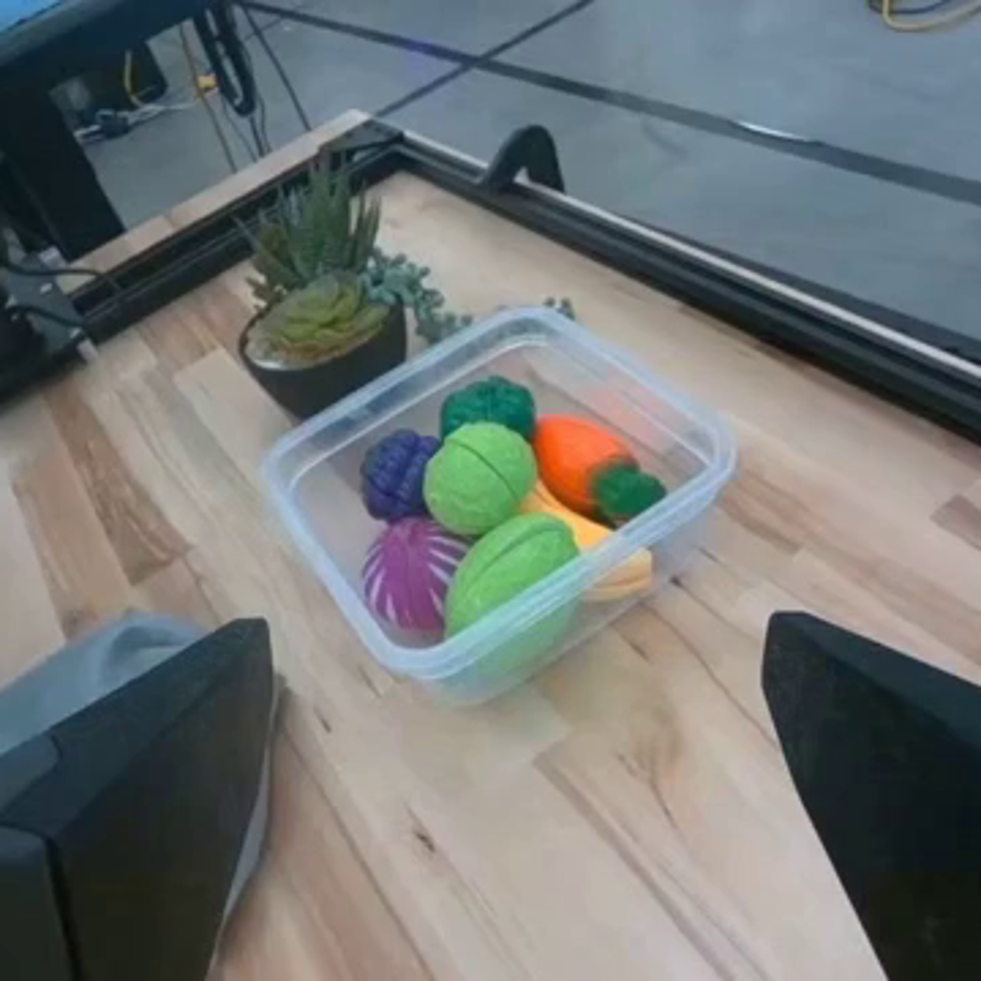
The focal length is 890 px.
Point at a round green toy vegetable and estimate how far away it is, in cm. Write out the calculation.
Pixel: (497, 399)
Opposite edges: (442, 404), (535, 410)
Apparent size = √((535 − 442)² + (410 − 404)²) = 93 px
Actual size ≈ 4.6 cm
Depth = focal length × actual size ÷ apparent size = 890 × 4.6 ÷ 93 = 44.0 cm
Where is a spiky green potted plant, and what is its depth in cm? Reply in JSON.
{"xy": [328, 339], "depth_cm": 48.9}
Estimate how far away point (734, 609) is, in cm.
37.6
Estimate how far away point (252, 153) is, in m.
1.63
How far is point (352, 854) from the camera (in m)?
0.35
